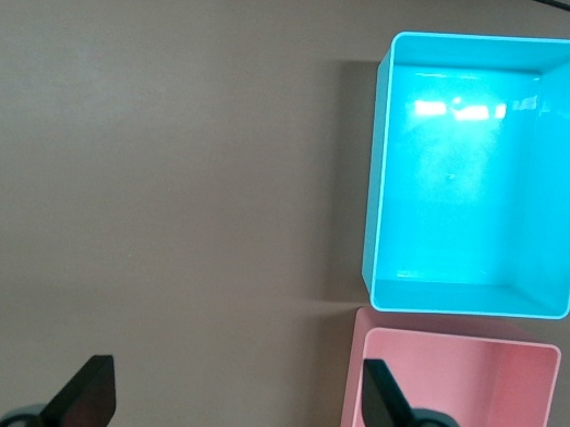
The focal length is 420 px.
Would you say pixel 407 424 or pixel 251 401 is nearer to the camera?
pixel 407 424

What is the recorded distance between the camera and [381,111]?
51.7 centimetres

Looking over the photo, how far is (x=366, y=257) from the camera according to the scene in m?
0.566

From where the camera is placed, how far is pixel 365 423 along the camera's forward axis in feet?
0.469

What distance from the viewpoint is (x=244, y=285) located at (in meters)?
0.604

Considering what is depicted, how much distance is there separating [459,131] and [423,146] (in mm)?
53

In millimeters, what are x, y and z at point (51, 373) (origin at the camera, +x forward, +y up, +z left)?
(617, -240, 351)

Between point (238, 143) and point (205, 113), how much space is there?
0.059 m

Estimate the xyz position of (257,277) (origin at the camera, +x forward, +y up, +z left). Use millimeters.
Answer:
(603, -91, 39)

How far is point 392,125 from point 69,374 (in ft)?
1.950

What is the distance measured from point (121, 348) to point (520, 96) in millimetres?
666

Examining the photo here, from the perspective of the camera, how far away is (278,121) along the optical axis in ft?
1.885

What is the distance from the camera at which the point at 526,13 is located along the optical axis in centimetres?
56.4

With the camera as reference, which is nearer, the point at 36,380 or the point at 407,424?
the point at 407,424

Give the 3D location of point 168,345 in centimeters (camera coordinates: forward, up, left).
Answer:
(61.4, -19.5, 17.2)

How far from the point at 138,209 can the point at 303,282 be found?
25.5 centimetres

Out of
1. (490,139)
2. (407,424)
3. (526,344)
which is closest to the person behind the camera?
(407,424)

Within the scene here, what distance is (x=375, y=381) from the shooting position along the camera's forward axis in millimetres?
131

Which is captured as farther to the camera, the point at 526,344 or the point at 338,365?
the point at 338,365

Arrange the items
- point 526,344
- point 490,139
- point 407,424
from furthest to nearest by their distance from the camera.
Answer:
point 490,139, point 526,344, point 407,424

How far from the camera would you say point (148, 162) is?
57.8cm

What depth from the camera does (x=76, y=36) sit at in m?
0.554

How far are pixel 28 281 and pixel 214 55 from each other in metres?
0.420
